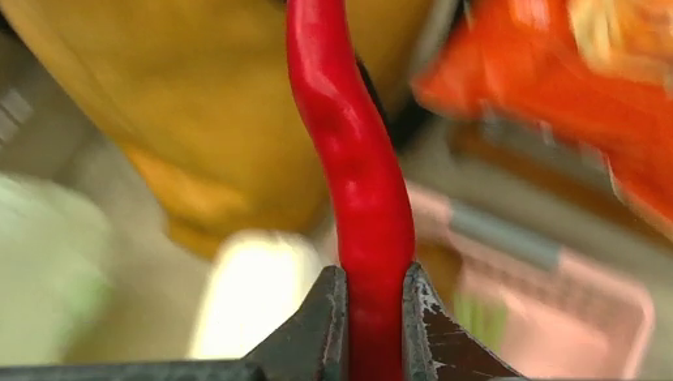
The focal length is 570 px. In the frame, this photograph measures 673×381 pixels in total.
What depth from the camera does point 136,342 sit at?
49.1 centimetres

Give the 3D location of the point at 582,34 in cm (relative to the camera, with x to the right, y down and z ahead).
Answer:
(13.1, -8.3, 28.9)

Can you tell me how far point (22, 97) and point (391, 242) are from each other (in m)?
0.463

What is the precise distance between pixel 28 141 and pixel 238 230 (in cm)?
23.0

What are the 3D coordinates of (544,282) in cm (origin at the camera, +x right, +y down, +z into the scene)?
(14.7, 6.5, 38.9)

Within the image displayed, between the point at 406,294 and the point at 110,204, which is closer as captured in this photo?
the point at 406,294

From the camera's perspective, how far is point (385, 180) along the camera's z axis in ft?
0.439

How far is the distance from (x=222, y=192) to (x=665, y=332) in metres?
0.336

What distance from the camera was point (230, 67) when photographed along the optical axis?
317 mm

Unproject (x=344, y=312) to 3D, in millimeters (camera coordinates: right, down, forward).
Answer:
(2, 24, 110)

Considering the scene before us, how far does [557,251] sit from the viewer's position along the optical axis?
0.357m

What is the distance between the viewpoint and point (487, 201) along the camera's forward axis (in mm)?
476

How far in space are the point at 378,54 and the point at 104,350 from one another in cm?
34.6

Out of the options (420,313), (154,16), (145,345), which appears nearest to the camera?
(420,313)

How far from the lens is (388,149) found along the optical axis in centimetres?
13.5

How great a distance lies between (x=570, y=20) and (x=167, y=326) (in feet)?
1.284

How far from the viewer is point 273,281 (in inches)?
12.34

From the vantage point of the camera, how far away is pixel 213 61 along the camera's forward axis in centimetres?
31.4

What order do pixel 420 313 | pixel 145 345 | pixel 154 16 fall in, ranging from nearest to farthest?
pixel 420 313 → pixel 154 16 → pixel 145 345

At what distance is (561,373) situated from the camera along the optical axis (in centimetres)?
39.5

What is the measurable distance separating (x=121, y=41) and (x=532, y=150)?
33.3 cm

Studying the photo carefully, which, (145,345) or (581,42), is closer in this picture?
(581,42)

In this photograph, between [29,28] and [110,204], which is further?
[110,204]
